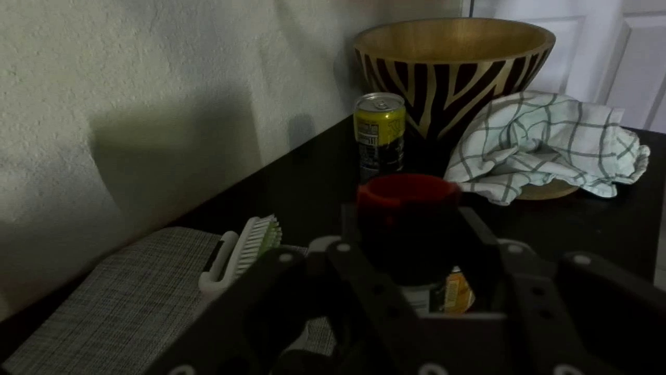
Order point (296, 166) and the zebra-striped wooden bowl at (458, 94) by distance to the camera: which is closest?
the zebra-striped wooden bowl at (458, 94)
Which is at less depth: point (3, 313) or point (318, 134)?
Point (3, 313), it seems.
I need to know which of the drink can at (380, 130) and point (627, 50) is farther from the camera.
Point (627, 50).
Please tell me the depth of point (26, 354) as seen from the camera. Give it in meters. No need to be exact.
About 0.35 m from the camera.
What depth does the camera see point (124, 191) at, in meters? No need to be exact.
I'd estimate 0.45 m.
For the log: distance between point (26, 354) and the zebra-striped wooden bowl at (458, 94), in meters? No need to be exact.
approx 0.57 m
